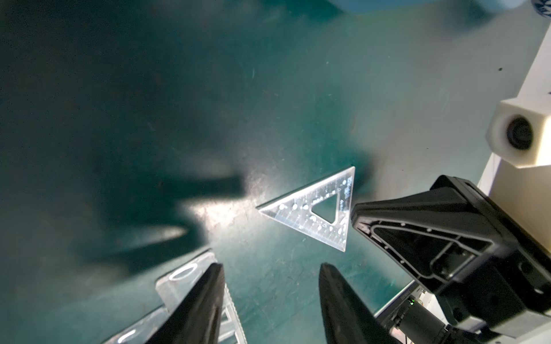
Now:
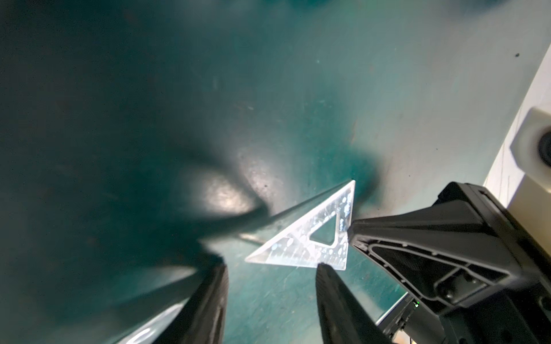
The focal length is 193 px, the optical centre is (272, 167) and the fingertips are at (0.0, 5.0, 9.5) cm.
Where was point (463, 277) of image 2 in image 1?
[455, 253]
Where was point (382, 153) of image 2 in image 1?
[378, 146]
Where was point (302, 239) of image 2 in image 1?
[305, 208]
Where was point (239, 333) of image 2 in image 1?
[253, 293]
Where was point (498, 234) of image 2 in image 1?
[482, 213]
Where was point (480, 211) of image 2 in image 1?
[466, 196]
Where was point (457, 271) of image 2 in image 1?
[449, 247]
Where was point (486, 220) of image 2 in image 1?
[471, 203]
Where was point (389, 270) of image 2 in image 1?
[390, 252]
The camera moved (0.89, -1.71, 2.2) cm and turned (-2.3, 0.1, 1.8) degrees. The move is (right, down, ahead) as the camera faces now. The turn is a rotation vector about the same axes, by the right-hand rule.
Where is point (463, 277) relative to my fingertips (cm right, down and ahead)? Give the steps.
In image 1: (455, 253)
Lens distortion: small
Corrected for the turn = (455, 253) rotated by (2.3, -0.1, -1.8) degrees = (454, 238)
Parallax in y = 238 - 277 = -39 px
Pixels from centre = 238 - 167 = 71 px
Depth = (focal length * move down - pixels from centre * move ahead) / parallax = (193 * (-1.71) - 71 * 2.2) / (-39) = (-330.03 - 156.2) / (-39) = -486.23 / (-39) = 12.5 cm
Right of the camera: about 12.4 cm
Down from the camera: about 6.8 cm
From the fingertips = (right, down, depth) - fingertips = (12.4, 6.8, 12.5) - (0.0, 5.0, 9.5) = (12.4, 1.8, 3.0) cm
Between the fingers? no
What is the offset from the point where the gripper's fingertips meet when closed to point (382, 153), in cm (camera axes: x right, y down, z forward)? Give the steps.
In image 1: (378, 146)
Lens distortion: small
Corrected for the turn = (378, 146) rotated by (2.3, -0.1, -1.8) degrees = (377, 135)
Parallax in y = 135 - 153 = -18 px
Pixels from centre = 135 - 167 = -32 px
Depth = (focal length * move down - pixels from centre * move ahead) / parallax = (193 * (-1.71) - (-32) * 2.2) / (-18) = (-330.03 - (-70.4)) / (-18) = -259.63 / (-18) = 14.4 cm
Right of the camera = (x - centre x) * depth / focal length = (382 - 272) * 14.4 / 193 = 8.2 cm
Down from the camera = (y - centre y) * depth / focal length = (153 - 167) * 14.4 / 193 = -1.0 cm
From the fingertips = (right, down, depth) - fingertips = (8.2, -1.0, 14.4) - (0.0, 5.0, 9.5) = (8.2, -6.0, 4.9) cm
Between the fingers? no
